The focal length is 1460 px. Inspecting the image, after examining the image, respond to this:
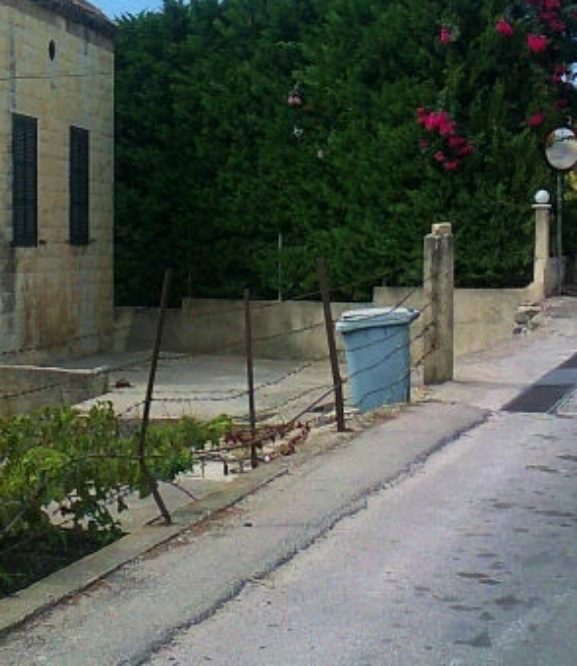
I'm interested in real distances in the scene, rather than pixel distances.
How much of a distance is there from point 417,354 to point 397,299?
137 centimetres

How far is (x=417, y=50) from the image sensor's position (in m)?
20.7

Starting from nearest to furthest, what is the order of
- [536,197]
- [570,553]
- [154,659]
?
[154,659] → [570,553] → [536,197]

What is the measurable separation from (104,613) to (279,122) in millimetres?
15964

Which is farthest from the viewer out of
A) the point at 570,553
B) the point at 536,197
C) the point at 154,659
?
the point at 536,197

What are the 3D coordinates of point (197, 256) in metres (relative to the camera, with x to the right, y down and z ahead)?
(-1.43, -1.20, 23.01)

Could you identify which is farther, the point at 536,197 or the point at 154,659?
the point at 536,197

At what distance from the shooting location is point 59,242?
20604mm

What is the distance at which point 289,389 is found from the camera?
1875 centimetres

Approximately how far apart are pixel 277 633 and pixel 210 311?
16.5 meters

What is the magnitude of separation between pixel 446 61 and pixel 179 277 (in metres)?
5.57

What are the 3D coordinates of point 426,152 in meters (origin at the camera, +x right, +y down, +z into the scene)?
(1.91, -2.49, 20.54)

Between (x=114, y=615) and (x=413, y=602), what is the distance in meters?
1.40

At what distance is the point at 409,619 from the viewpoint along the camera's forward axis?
657 centimetres

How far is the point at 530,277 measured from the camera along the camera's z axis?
2077 cm

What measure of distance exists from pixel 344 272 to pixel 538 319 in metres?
3.54

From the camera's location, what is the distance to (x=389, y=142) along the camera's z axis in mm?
20729

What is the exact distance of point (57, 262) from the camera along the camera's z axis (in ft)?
67.5

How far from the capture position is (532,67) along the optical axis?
2044 cm

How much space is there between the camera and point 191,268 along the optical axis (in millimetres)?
23058

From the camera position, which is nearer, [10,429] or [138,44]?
[10,429]

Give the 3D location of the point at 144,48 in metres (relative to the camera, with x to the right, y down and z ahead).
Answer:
(-2.29, -4.49, 23.32)

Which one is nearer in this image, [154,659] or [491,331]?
[154,659]
